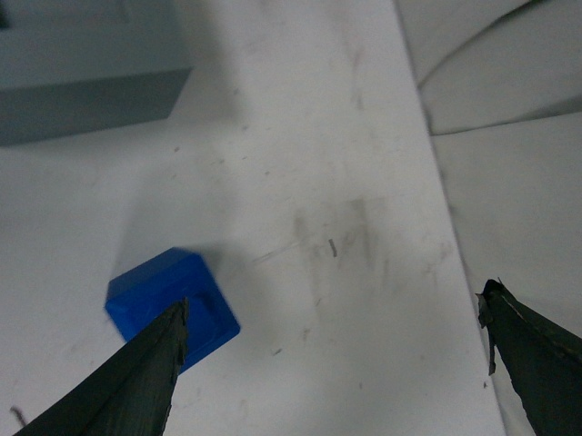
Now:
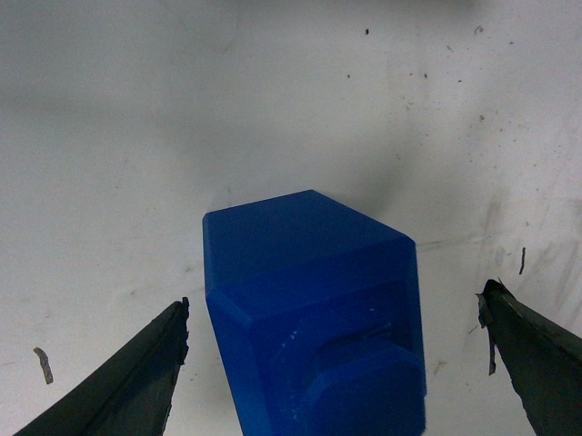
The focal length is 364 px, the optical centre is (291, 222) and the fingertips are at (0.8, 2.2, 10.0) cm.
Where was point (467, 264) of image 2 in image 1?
[295, 261]
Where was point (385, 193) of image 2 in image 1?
[224, 234]
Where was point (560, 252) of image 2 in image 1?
[356, 235]
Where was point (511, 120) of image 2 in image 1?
[287, 169]
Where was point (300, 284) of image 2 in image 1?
[148, 289]
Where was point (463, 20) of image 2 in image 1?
[233, 126]
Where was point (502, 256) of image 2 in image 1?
[317, 249]
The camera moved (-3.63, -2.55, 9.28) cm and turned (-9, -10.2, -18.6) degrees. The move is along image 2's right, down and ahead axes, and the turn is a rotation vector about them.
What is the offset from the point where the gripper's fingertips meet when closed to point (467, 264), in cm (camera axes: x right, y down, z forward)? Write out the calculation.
Same point in image 1: (295, 261)
Lens distortion: small
With the camera's turn undone = (295, 261) rotated by (9, 10.2, 18.6) degrees = (356, 214)
Parallax in x = 356 - 467 = -111 px
Pixels from centre = 356 - 291 = 65 px
Depth = (focal length · move right - pixels from centre · move ahead) / parallax = (364 · (-3.63) - 65 · 9.28) / (-111) = (-1321.32 - 603.2) / (-111) = -1924.52 / (-111) = 17.3 cm
Right of the camera = (x - centre x) · depth / focal length = (467 - 291) · 17.3 / 364 = 8.4 cm
Down from the camera = (y - centre y) · depth / focal length = (264 - 222) · 17.3 / 364 = 2.0 cm
From the fingertips = (right, down, depth) - fingertips = (8.4, 2.0, 17.3) - (0.8, 2.2, 10.0) = (7.6, -0.2, 7.3) cm
Would closing now pinch that exact spot? no
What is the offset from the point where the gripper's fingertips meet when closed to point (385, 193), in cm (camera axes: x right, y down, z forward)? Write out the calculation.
Same point in image 1: (224, 234)
Lens distortion: small
With the camera's turn undone = (224, 234) rotated by (9, 10.2, 18.6) degrees = (297, 166)
Parallax in x = 297 - 385 = -88 px
Pixels from centre = 297 - 291 = 6 px
Depth = (focal length · move right - pixels from centre · move ahead) / parallax = (364 · (-3.63) - 6 · 9.28) / (-88) = (-1321.32 - 55.68) / (-88) = -1377 / (-88) = 15.6 cm
Right of the camera = (x - centre x) · depth / focal length = (385 - 291) · 15.6 / 364 = 4.0 cm
Down from the camera = (y - centre y) · depth / focal length = (193 - 222) · 15.6 / 364 = -1.2 cm
From the fingertips = (right, down, depth) - fingertips = (4.0, -1.2, 15.6) - (0.8, 2.2, 10.0) = (3.2, -3.4, 5.6) cm
Would closing now pinch that exact spot? no
